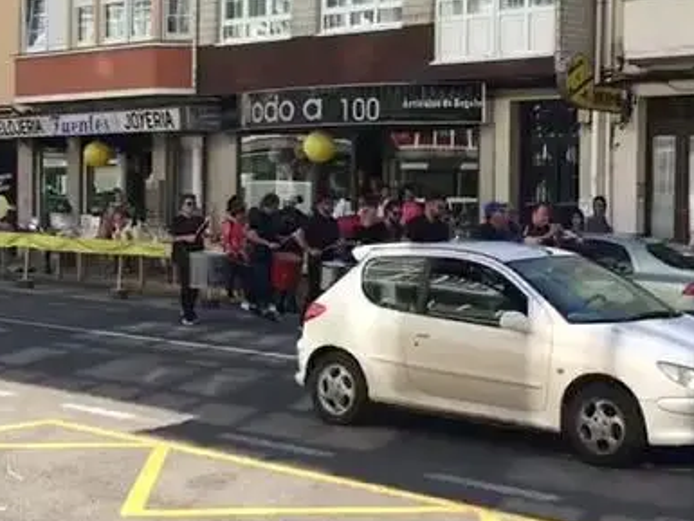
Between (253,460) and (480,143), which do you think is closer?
(253,460)

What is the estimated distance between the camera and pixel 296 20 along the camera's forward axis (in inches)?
999

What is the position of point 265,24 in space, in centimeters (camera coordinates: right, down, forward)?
(-149, -435, 2623)

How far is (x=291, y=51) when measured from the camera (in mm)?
25472

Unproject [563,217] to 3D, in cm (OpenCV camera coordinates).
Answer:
(329, -66, 2151)

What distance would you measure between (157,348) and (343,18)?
35.4 ft

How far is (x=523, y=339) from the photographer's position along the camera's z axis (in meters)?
9.41

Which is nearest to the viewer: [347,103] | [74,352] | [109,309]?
[74,352]

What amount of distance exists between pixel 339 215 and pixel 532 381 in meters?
13.8

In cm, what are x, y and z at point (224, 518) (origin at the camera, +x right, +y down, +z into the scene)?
(-66, 138, 766)

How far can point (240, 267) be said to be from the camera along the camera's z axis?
1970 cm

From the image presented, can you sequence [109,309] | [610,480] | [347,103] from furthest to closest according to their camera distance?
1. [347,103]
2. [109,309]
3. [610,480]

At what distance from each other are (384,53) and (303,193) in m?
3.55

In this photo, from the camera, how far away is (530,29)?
848 inches

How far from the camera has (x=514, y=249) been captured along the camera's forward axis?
33.4ft

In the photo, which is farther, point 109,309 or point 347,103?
point 347,103

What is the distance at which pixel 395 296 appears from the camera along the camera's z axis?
33.9 feet

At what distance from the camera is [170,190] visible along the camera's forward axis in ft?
94.6

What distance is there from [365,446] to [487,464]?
3.35ft

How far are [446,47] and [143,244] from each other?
5.76 m

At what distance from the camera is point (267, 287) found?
19.0m

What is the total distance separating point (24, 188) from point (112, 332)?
640 inches

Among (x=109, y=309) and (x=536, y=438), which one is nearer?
(x=536, y=438)
